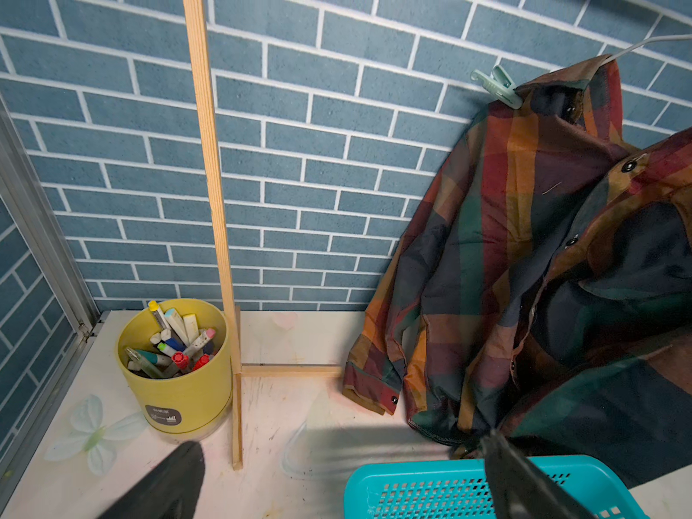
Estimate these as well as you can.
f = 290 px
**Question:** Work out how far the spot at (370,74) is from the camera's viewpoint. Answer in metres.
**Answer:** 0.410

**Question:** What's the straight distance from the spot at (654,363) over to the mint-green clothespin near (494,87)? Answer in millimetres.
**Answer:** 332

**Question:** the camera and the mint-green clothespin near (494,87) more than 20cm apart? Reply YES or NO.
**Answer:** YES.

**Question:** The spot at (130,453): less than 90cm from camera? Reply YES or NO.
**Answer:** YES.

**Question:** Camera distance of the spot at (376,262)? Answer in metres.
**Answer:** 0.592

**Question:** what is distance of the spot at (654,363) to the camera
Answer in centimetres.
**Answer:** 28.0

